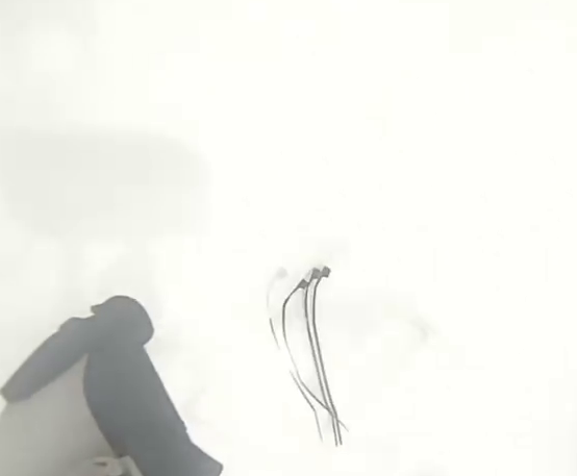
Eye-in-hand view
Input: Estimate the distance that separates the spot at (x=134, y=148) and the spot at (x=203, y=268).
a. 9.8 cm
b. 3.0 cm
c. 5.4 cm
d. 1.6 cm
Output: c.
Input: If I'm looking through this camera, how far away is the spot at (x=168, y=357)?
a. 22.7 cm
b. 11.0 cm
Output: a.
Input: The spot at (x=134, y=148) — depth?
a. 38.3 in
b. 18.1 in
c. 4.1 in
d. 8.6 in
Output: d.
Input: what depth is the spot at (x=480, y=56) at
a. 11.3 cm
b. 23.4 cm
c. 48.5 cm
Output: b.
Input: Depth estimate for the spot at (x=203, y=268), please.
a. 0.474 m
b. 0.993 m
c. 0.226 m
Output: c.
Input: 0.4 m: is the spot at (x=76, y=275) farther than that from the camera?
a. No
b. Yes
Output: a.
